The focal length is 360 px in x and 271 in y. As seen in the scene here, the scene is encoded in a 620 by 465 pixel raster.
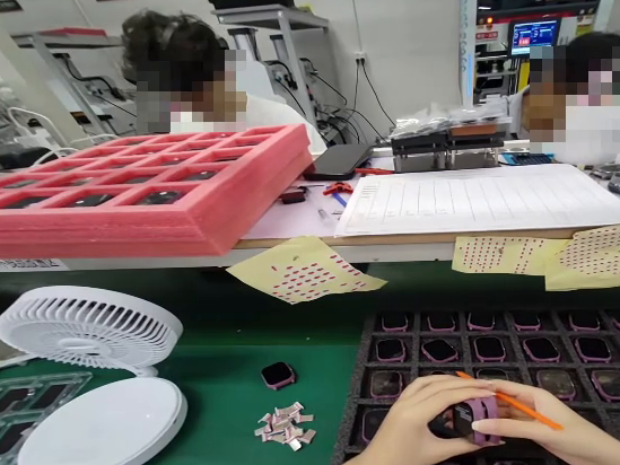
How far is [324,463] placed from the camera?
34.5cm

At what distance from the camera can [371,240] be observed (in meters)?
0.384

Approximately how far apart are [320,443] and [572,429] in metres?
0.278

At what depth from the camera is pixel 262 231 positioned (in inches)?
17.59

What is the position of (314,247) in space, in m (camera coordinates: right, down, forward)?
(0.005, 0.023, 0.412)

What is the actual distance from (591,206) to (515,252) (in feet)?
0.335

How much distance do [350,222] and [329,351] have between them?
0.271 metres

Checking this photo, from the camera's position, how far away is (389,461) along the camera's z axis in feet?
0.827

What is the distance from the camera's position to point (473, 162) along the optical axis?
24.09 inches

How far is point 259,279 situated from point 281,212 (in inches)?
4.52

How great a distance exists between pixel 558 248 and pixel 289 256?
296mm

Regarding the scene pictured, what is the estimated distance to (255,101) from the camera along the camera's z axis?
122.9 centimetres

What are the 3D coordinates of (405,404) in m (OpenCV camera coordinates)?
(0.079, 0.197, 0.276)

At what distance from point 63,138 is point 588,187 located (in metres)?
0.848

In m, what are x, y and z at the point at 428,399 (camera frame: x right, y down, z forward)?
(0.097, 0.189, 0.268)

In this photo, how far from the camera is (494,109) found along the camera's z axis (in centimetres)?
49.7

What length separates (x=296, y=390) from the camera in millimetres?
458

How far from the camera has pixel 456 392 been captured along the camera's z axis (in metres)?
0.267
